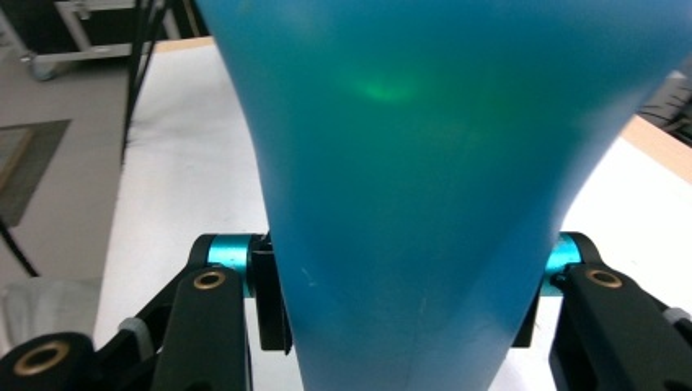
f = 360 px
Could you estimate how far point (x=283, y=367) is from the camera in cm? ~21.2 centimetres.
Could you estimate how far point (x=399, y=347) is from the camera in cm? ~6.9 centimetres.
Could you estimate how far point (x=165, y=367) is from the camera in cm? ~4.9 centimetres.
